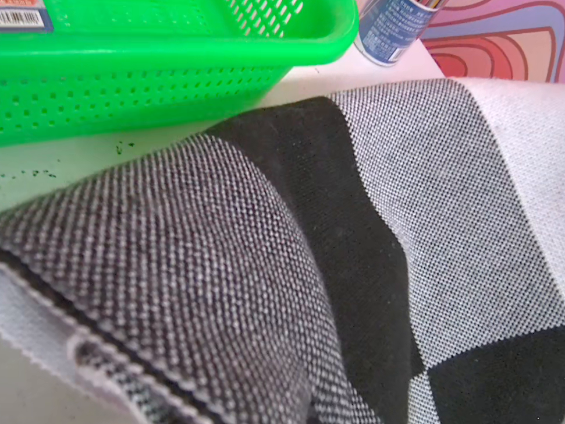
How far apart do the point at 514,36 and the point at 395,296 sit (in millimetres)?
470

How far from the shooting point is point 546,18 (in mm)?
461

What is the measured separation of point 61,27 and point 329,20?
179 millimetres

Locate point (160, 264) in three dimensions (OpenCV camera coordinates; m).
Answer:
(-0.026, 0.010, 0.082)

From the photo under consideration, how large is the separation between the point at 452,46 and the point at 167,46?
1.662 ft

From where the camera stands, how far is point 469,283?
186 millimetres

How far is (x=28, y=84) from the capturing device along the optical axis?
0.164 meters

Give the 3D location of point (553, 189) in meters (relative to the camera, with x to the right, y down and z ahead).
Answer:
(0.135, -0.010, 0.195)

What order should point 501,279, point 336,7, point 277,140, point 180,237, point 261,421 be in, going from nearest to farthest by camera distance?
point 261,421 → point 180,237 → point 277,140 → point 501,279 → point 336,7

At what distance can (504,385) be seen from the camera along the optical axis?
0.177 m

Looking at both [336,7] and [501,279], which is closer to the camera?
[501,279]

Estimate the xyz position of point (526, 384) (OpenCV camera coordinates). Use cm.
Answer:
(11.1, 7.3, 17.7)

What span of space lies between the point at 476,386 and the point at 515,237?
6.9 centimetres

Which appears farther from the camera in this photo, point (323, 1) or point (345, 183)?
point (323, 1)

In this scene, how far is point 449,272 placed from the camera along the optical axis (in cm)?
18.6

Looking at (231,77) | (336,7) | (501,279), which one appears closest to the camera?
(501,279)

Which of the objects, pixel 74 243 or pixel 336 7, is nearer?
pixel 74 243

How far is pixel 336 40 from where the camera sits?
0.233 m

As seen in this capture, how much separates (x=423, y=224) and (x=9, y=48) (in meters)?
0.181

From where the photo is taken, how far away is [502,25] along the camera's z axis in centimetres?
49.8

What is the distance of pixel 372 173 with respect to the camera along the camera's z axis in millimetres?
188

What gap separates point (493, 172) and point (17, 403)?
0.805 feet

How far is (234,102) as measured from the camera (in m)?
0.270
